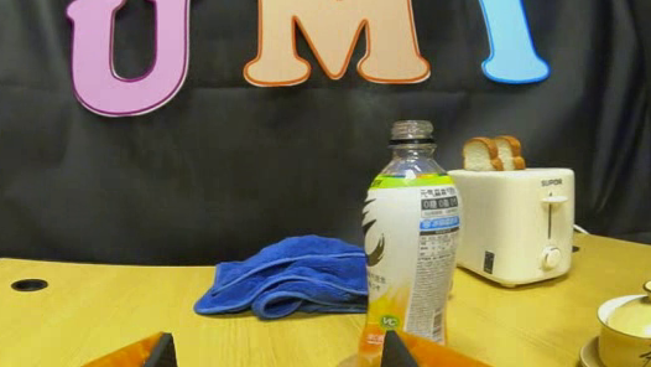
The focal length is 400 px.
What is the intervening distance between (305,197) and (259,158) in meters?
0.12

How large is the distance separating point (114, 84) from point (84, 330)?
52.0 cm

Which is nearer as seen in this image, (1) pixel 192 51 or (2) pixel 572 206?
(2) pixel 572 206

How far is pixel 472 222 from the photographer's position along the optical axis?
1.707 ft

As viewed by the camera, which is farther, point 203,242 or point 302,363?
point 203,242

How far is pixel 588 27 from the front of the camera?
717mm

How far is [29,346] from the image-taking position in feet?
0.87

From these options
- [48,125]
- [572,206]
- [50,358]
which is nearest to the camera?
[50,358]

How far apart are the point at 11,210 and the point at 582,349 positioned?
2.883 ft

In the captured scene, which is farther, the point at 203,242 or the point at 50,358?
the point at 203,242

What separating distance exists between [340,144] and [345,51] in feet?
0.66

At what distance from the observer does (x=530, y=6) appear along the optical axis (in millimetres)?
738

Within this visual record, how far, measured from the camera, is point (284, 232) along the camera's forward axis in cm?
72.3

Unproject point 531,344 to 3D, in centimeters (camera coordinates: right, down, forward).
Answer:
(18.7, 16.2, 29.4)

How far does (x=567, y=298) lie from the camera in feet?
1.27

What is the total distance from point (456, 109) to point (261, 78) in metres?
0.39

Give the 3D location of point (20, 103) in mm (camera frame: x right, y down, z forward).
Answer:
(-586, -171, 587)

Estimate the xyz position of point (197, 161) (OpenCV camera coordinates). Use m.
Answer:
(-0.229, -0.043, 0.683)

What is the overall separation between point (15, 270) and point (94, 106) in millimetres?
372

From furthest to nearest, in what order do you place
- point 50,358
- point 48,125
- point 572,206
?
1. point 48,125
2. point 572,206
3. point 50,358

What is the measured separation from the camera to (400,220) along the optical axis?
0.22 metres

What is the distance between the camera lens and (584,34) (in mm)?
718

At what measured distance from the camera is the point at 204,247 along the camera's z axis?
0.69 meters
